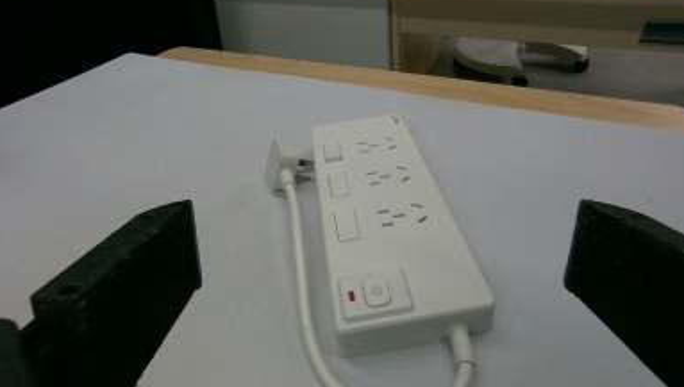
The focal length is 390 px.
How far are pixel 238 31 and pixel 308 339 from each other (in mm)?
1866

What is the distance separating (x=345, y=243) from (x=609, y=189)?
0.689 ft

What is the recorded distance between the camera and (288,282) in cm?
25.6

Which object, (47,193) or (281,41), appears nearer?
(47,193)

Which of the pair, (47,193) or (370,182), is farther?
(47,193)

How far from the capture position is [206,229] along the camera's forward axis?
0.996ft

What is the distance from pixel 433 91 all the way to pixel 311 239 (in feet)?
0.97

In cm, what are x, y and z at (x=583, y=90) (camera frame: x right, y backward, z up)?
(104.5, -165.3, 44.9)

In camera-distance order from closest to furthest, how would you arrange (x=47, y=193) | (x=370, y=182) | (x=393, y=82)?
(x=370, y=182), (x=47, y=193), (x=393, y=82)

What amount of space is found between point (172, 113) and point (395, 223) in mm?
346

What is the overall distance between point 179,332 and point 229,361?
4.0 centimetres

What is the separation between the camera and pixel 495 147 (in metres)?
0.35

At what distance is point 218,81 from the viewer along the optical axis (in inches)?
21.08

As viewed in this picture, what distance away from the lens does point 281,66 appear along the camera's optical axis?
0.60 meters

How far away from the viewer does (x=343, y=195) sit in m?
0.28

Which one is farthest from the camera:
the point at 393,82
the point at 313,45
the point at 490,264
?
the point at 313,45

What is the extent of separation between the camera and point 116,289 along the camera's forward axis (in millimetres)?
66

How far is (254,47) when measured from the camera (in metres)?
1.83

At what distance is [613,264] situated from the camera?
8.1cm

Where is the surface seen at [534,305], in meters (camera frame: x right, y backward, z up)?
(0.112, -0.225, -0.065)

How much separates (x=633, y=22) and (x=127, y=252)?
5.053 ft

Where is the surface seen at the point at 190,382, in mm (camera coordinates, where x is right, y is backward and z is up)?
(-82, -210, -102)
